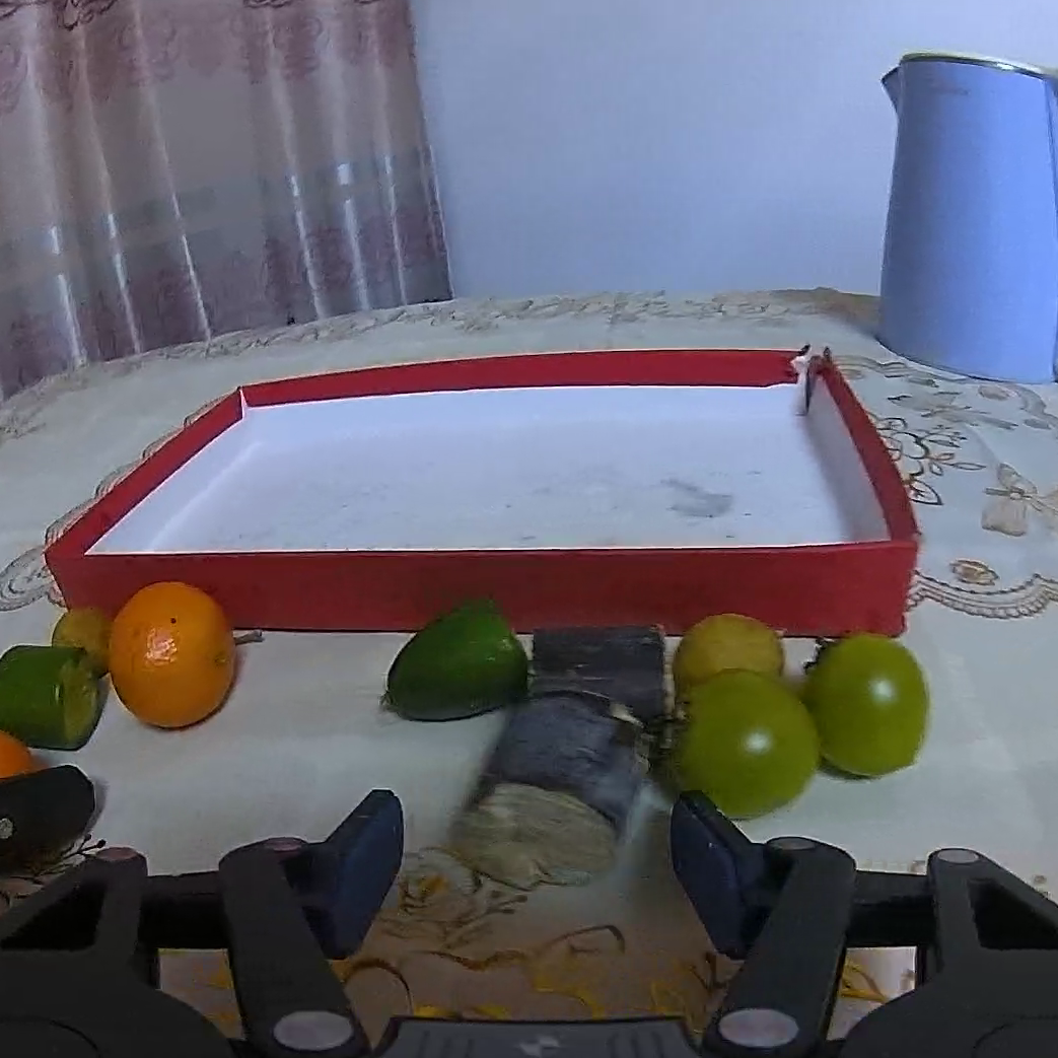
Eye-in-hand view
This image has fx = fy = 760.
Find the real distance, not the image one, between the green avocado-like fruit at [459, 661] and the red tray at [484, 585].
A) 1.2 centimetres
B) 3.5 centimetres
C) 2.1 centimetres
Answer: B) 3.5 centimetres
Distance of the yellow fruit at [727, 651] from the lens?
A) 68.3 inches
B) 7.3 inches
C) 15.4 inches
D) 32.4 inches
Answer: B) 7.3 inches
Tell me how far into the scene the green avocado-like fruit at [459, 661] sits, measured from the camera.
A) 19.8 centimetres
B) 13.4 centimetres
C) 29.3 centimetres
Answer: A) 19.8 centimetres
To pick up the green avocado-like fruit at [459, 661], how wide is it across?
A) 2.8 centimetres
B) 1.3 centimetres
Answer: A) 2.8 centimetres
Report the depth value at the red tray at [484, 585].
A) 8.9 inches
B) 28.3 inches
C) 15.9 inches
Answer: A) 8.9 inches
